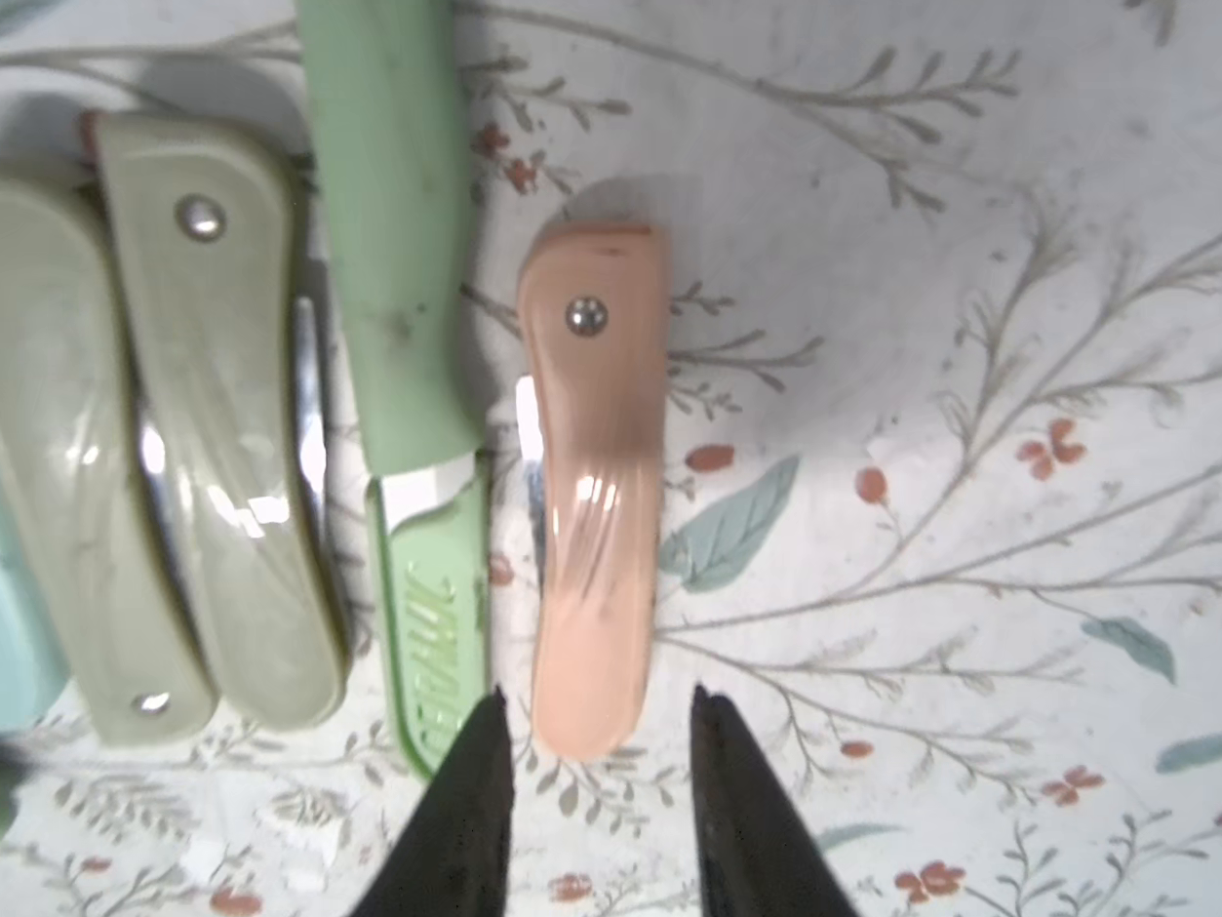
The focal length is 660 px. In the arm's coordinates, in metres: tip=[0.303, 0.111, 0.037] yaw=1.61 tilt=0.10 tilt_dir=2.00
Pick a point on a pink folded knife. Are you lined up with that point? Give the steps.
Pink folded knife: pixel (596, 476)
Where the gripper would land: (609, 625)
Error right in the image ≈ -0.002 m
Error up in the image ≈ 0.028 m
Image right, in the arm's axes = (cos(yaw), sin(yaw)) = (cos(1.61), sin(1.61)) = (-0.039, 0.999)
Image up, in the arm's axes = (-sin(yaw), cos(yaw)) = (-0.999, -0.039)
Move = error right × image right + error up × image up = -0.002 × (-0.039, 0.999) + 0.028 × (-0.999, -0.039) = (-0.028, -0.003) m
Goal = tip + move = (0.303, 0.111) + (-0.028, -0.003) = (0.275, 0.108) m
Length of the move = √((-0.028)² + (-0.003)²) = 0.028 m
Lined up (within 0.02 m)? 0.028 ≥ 0.02, so no
